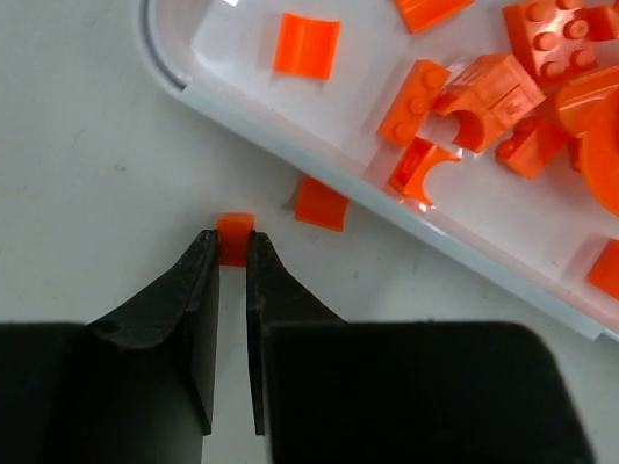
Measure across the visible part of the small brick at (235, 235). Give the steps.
True size ≈ 1.8 cm
Endpoints: (235, 214), (235, 267)
Size in pixels = 267 - 214 = 53 px
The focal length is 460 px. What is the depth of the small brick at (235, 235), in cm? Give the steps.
Distance from the camera = focal length * true size / size in pixels = 460 * 1.8 / 53 = 15.6 cm
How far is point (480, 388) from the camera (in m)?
0.031
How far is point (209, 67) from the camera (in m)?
0.133
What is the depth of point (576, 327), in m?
0.109
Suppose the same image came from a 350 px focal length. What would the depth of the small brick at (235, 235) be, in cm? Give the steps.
Distance from the camera = focal length * true size / size in pixels = 350 * 1.8 / 53 = 11.9 cm
